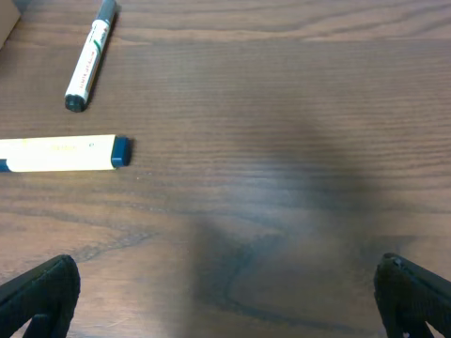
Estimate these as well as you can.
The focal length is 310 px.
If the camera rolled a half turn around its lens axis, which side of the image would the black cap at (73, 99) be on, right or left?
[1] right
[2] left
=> 1
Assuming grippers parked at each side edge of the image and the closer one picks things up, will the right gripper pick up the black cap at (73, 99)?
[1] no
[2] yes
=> 1
